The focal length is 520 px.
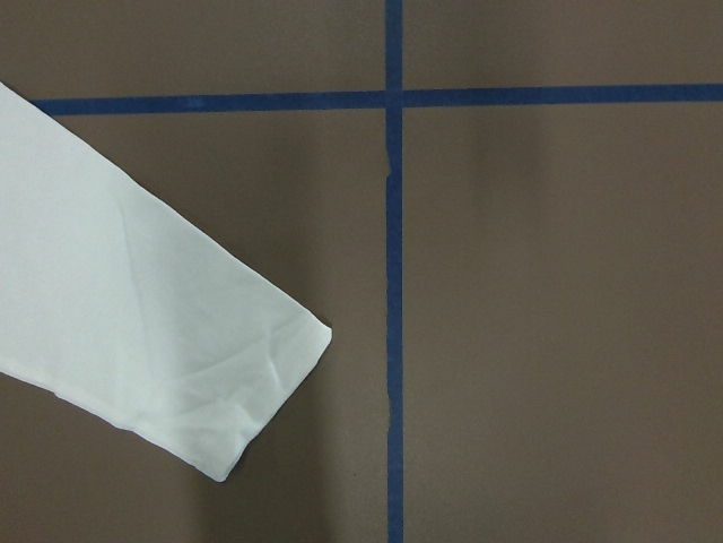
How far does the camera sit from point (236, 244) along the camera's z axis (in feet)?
1.06

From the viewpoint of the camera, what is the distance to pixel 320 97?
31.1 centimetres

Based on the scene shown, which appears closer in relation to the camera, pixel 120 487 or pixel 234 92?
pixel 234 92

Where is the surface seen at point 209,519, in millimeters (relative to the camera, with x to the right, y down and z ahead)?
(-100, 163, 340)

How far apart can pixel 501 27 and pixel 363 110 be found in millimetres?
93

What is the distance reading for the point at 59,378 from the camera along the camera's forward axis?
0.33 metres

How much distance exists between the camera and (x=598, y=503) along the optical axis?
0.33 meters

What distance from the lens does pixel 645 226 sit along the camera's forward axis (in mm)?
312

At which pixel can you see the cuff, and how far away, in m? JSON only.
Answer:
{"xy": [261, 375], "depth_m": 0.328}

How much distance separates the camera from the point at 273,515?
33.8 centimetres

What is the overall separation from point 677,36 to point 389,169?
0.18 metres

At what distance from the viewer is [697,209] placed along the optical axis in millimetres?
309

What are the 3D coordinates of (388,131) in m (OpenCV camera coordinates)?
(0.015, -0.082, 0.312)

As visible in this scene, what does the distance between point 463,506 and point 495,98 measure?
253 millimetres

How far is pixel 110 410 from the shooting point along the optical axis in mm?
334

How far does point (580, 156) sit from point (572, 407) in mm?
153
